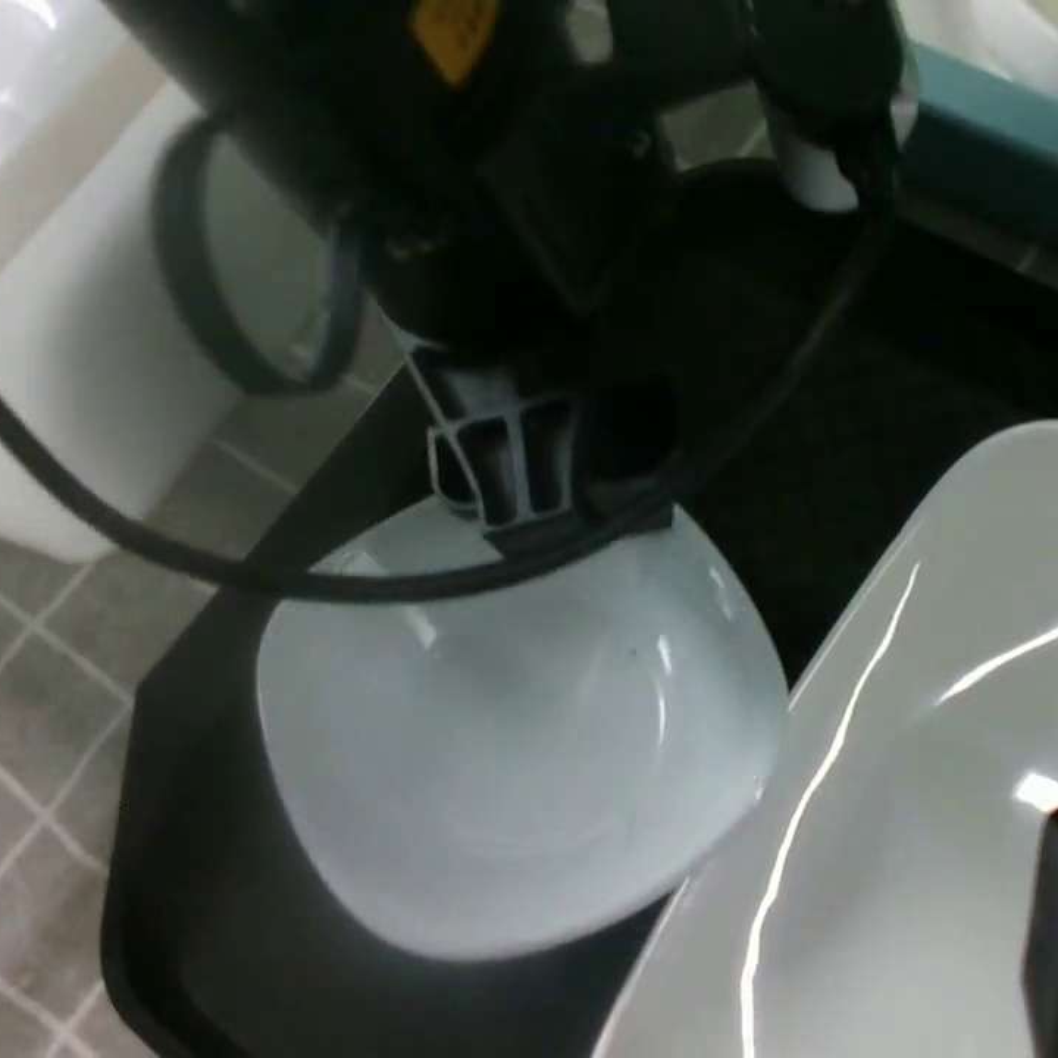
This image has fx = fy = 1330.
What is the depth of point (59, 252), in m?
0.32
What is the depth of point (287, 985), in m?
0.35
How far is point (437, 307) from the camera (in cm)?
26.8
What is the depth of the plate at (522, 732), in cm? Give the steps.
Actual size ≈ 13.4 cm
Edge pixels: (285, 805), (786, 689)
Size in pixels = √((786 − 285)² + (805 − 689)²) = 514 px
Distance = focal length × actual size ÷ size in pixels = 1330 × 13.4 ÷ 514 = 34.7 cm
